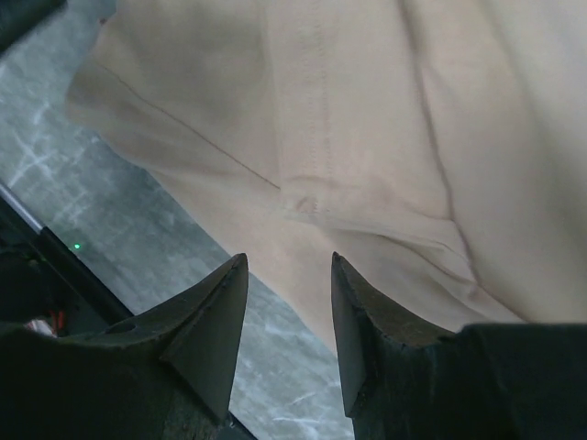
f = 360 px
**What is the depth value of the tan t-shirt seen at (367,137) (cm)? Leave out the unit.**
16.9

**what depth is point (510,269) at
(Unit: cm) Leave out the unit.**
16.1

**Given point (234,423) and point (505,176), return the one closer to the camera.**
point (505,176)

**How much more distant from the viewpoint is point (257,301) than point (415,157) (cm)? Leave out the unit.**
6.6

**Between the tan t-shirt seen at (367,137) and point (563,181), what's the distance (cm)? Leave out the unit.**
8.1

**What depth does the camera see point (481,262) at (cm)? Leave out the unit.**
16.5

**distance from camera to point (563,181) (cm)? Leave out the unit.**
14.2

